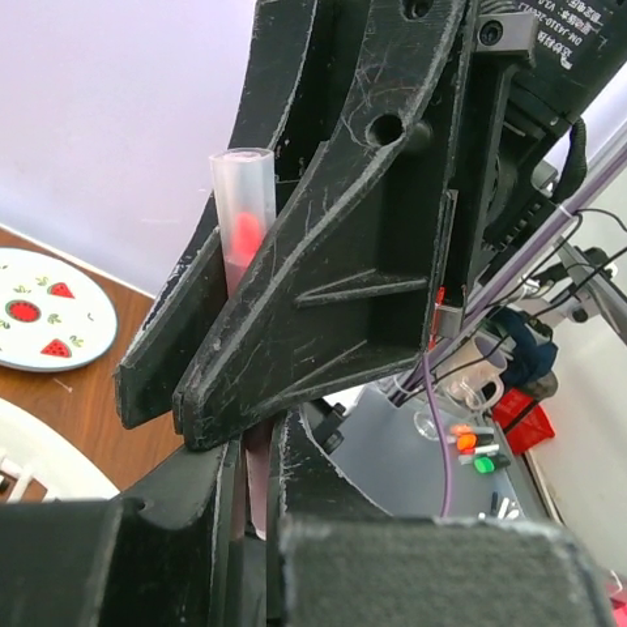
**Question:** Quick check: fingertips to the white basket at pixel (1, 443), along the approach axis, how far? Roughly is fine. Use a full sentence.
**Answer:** The approach depth from the fingertips to the white basket is about 3 inches.

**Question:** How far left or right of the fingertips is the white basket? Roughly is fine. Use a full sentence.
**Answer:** The side-to-side move that centers the gripper on the white basket is 7 inches left.

